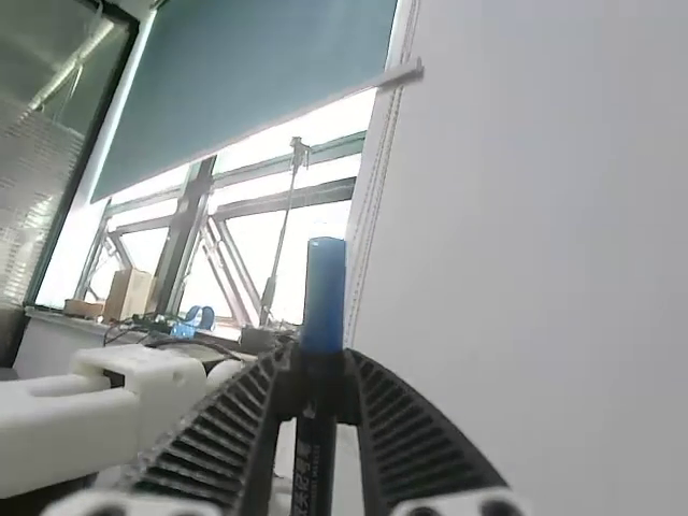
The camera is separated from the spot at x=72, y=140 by 1.9 meters.
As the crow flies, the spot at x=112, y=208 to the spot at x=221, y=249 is 1.0 meters.
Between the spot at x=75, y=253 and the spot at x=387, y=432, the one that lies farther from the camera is the spot at x=75, y=253.
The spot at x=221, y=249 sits 1.3 meters from the camera.
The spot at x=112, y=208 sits 2.0 meters from the camera.
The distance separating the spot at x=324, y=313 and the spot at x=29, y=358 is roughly 1.9 meters.
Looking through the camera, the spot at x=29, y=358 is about 1.6 meters away.
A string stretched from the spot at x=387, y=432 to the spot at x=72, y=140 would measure 2.2 meters.
